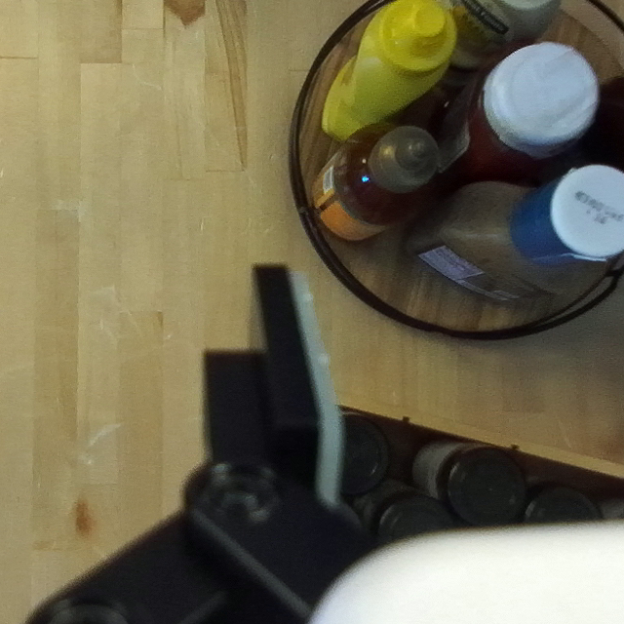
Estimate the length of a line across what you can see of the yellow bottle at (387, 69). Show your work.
Physical span ≈ 4.1 cm
Edges: (358, 52), (423, 92)
Apparent span = √((423 − 358)² + (92 − 52)²) = 76 px
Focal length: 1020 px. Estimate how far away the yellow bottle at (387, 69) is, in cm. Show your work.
Depth = focal length × physical span ÷ apparent span = 1020 × 4.1 ÷ 76 = 55.0 cm
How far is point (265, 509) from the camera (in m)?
0.11
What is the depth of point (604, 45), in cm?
67.6
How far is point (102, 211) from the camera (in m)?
0.69
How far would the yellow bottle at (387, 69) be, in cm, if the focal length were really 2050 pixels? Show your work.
Depth = focal length × physical span ÷ apparent span = 2050 × 4.1 ÷ 76 = 110.6 cm
